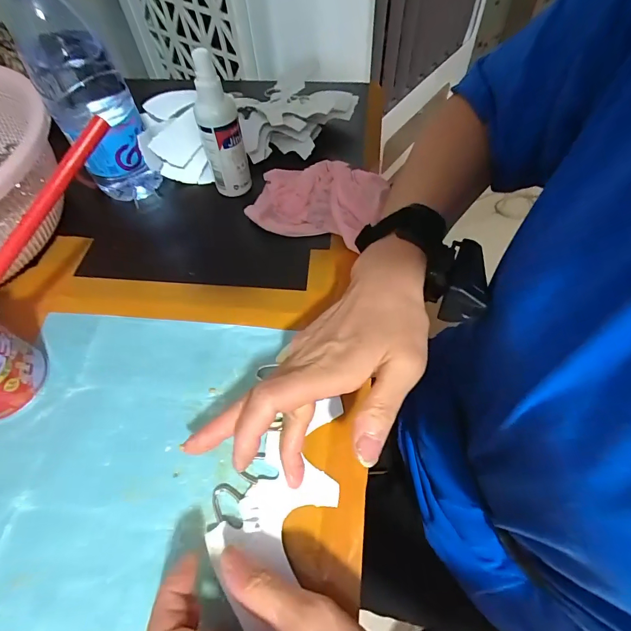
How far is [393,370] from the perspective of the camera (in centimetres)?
21.4

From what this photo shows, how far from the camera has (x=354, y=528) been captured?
242mm

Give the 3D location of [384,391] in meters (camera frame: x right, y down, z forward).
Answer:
(0.039, 0.043, 0.211)

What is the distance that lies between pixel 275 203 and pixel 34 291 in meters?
0.24

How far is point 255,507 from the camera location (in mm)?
244

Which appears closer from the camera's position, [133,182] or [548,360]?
[548,360]

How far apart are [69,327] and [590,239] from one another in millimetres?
386

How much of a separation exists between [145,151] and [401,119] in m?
0.66

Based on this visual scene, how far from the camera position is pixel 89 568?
0.778 feet

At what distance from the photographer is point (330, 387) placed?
0.706 feet

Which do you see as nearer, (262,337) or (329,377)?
(329,377)

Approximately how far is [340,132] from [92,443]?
0.43m

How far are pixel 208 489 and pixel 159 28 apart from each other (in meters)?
0.88

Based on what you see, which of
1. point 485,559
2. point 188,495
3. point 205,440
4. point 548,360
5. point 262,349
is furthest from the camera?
point 485,559

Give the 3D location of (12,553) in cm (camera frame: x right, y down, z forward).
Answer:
(-19.5, 15.3, 24.2)

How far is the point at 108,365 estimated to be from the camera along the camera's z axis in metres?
0.31

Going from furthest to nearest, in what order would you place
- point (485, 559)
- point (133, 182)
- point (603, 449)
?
1. point (133, 182)
2. point (485, 559)
3. point (603, 449)

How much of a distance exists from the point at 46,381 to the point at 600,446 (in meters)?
0.37

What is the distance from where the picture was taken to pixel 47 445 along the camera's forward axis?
277 millimetres

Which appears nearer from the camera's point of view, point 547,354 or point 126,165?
point 547,354

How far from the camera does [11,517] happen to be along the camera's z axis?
25.3cm

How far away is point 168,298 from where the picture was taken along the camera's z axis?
1.122 ft

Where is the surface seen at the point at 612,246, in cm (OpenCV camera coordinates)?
(14.1, -3.2, 17.8)
